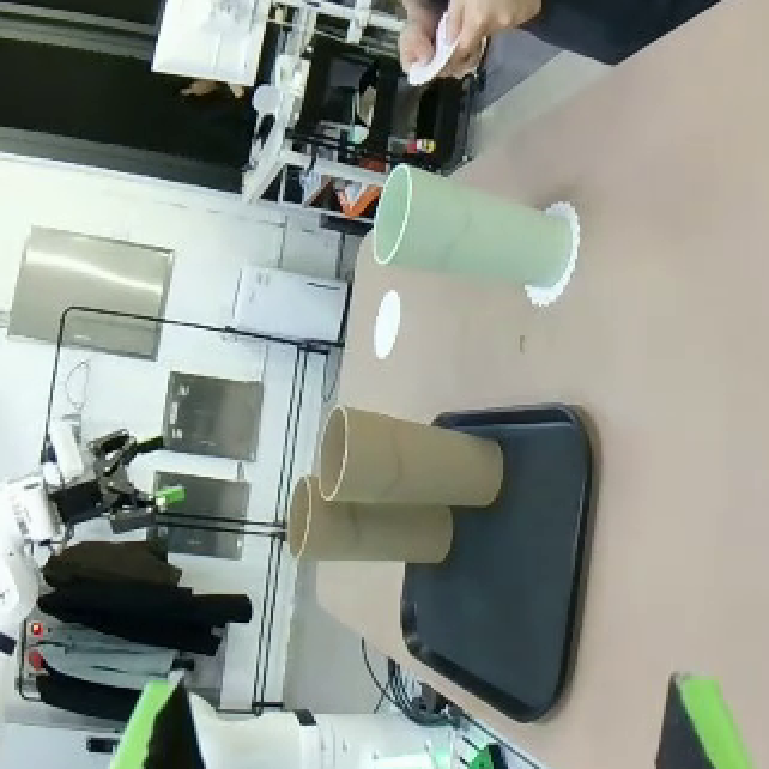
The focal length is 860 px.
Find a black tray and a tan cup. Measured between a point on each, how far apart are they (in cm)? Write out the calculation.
Black tray: pixel (487, 616), depth ≈ 78.6 cm
Tan cup: pixel (374, 456), depth ≈ 74.0 cm
Gap across the image ≈ 18.2 cm
Depth gap = 78.6 - 74.0 = 4.6 cm
Total distance = √(gap across the image² + depth gap²) = √(18.2² + 4.6²) = 18.8 cm
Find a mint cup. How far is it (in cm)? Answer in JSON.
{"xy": [434, 226], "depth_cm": 67.6}
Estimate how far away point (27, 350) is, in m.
4.29
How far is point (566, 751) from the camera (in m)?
0.63
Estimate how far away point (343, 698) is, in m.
3.82
